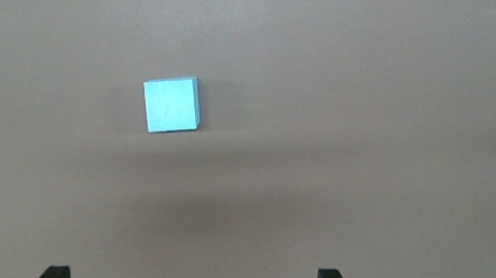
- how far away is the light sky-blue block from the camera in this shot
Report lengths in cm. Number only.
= 50.8
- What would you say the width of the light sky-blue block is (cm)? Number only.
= 6.5
